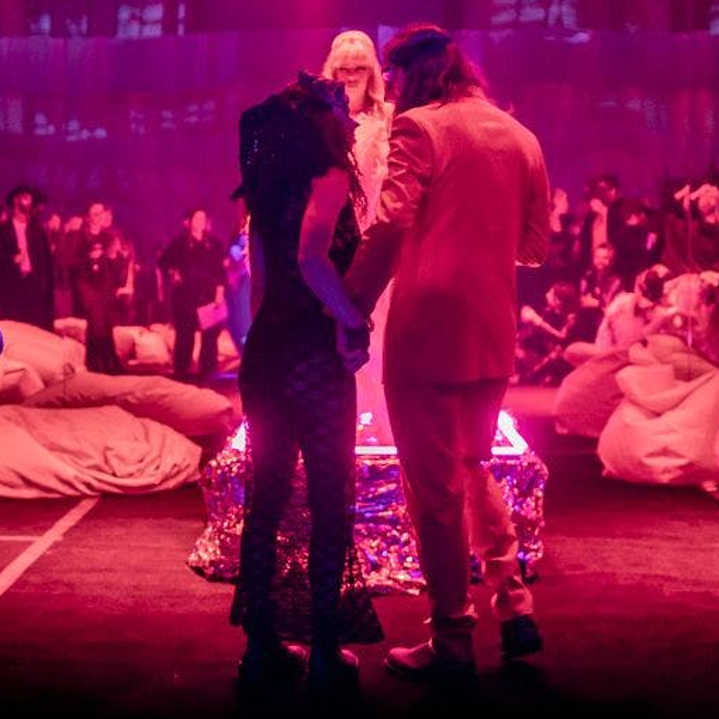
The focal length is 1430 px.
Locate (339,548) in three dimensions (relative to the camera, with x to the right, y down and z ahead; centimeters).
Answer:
(-5, 43, 334)

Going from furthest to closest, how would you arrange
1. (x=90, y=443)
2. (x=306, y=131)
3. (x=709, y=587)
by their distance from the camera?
(x=90, y=443) → (x=709, y=587) → (x=306, y=131)

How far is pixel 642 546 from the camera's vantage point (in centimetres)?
477

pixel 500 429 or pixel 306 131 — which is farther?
pixel 500 429

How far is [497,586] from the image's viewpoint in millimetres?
3639

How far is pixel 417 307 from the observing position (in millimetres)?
3330

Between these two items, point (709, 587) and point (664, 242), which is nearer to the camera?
point (709, 587)

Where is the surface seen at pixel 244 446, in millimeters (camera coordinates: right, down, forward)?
(-344, 258, 4310)

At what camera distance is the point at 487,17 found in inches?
297

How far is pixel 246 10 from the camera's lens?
282 inches

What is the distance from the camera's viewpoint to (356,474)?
413 cm

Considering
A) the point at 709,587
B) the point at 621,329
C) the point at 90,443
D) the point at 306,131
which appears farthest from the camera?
the point at 621,329

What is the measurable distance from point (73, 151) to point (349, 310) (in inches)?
182

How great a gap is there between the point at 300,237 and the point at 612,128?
15.7 ft

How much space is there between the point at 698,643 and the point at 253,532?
4.00ft

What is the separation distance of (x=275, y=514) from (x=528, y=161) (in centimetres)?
102

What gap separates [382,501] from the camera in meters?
4.21

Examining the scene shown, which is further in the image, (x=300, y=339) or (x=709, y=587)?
(x=709, y=587)

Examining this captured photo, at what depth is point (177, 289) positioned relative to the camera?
742 cm

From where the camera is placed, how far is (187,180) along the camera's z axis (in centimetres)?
757

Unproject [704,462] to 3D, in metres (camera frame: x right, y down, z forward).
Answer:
(1.38, 0.41, 5.76)

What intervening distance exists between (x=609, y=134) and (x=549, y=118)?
338 mm

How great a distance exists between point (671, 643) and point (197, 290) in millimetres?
4187
